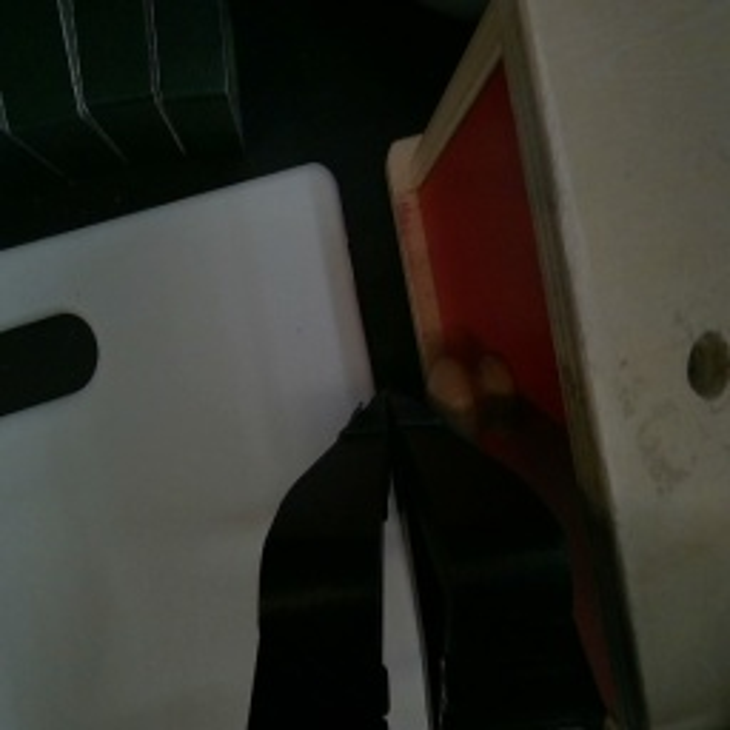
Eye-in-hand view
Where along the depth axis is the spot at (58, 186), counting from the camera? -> about 16.4 centimetres
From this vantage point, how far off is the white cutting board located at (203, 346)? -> about 17.3 centimetres
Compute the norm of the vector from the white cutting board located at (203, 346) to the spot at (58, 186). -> about 6.9 centimetres
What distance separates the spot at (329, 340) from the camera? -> about 18.0 centimetres
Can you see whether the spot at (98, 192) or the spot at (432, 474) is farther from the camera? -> the spot at (98, 192)
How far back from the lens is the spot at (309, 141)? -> about 17.9 centimetres
